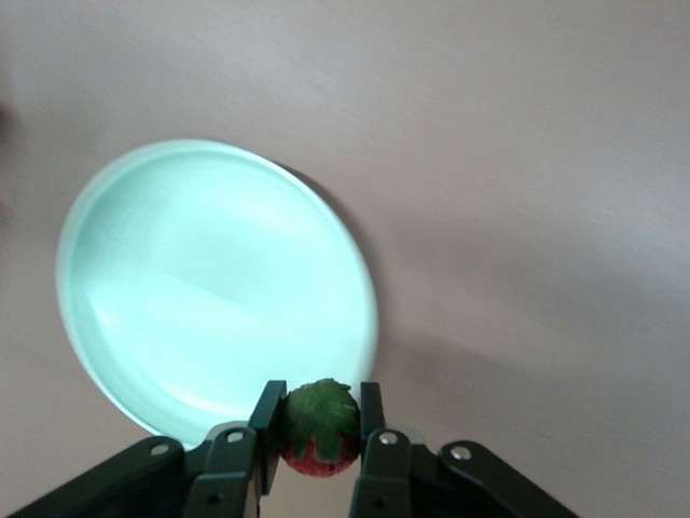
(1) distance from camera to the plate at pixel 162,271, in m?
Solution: roughly 0.274 m
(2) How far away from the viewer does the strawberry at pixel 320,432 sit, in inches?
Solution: roughly 5.3 in
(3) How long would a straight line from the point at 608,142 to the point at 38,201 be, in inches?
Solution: roughly 13.9 in
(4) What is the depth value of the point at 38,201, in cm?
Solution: roughly 28.0 cm
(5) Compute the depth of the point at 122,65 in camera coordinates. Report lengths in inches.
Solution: roughly 9.8 in
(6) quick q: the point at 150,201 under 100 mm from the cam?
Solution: no
